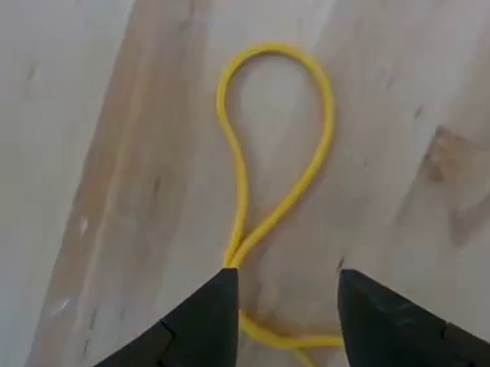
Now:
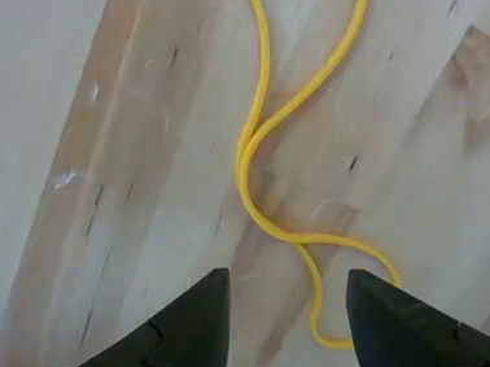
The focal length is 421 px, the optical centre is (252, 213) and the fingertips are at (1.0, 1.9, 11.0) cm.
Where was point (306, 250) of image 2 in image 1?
[304, 354]
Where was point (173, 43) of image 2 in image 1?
[153, 178]
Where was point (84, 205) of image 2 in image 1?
[80, 327]
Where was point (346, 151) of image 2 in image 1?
[332, 253]
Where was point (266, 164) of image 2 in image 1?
[253, 274]
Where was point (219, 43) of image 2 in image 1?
[197, 174]
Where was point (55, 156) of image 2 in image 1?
[49, 284]
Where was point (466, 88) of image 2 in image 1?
[443, 183]
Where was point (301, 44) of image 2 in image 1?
[276, 164]
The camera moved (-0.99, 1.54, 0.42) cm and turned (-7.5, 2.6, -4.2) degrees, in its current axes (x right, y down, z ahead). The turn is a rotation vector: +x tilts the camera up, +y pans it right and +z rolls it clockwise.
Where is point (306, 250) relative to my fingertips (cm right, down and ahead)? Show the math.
Same point in image 1: (304, 354)
Lens distortion: small
Corrected for the turn = (304, 354) rotated by (7.5, -2.6, 4.2) degrees = (275, 297)
Shift in y = 297 - 250 = 47 px
Pixels from centre = 297 - 213 = 84 px
Depth = (focal length · move down - pixels from centre · move ahead) / shift = (421 · 1.54 - 84 · 0.42) / 47 = (648.34 - 35.28) / 47 = 613.06 / 47 = 13.0 cm
Right of the camera = (x - centre x) · depth / focal length = (306 - 252) · 13.0 / 421 = 1.7 cm
Down from the camera = (y - centre y) · depth / focal length = (250 - 213) · 13.0 / 421 = 1.1 cm
Offset = (right, down, depth) - fingertips = (1.7, 1.1, 13.0) - (1.0, 1.9, 11.0) = (0.7, -0.8, 2.0) cm
Between the fingers? no
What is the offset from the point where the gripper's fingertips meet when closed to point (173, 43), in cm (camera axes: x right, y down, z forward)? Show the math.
Same point in image 1: (153, 178)
Lens distortion: small
Corrected for the turn = (153, 178) rotated by (7.5, -2.6, 4.2) degrees = (135, 113)
Shift in y = 113 - 43 = 70 px
Pixels from centre = 113 - 213 = -100 px
Depth = (focal length · move down - pixels from centre · move ahead) / shift = (421 · 1.54 - (-100) · 0.42) / 70 = (648.34 - (-42)) / 70 = 690.34 / 70 = 9.9 cm
Right of the camera = (x - centre x) · depth / focal length = (173 - 252) · 9.9 / 421 = -1.9 cm
Down from the camera = (y - centre y) · depth / focal length = (43 - 213) · 9.9 / 421 = -4.0 cm
Offset = (right, down, depth) - fingertips = (-1.9, -4.0, 9.9) - (1.0, 1.9, 11.0) = (-2.9, -5.9, -1.1) cm
Between the fingers? no
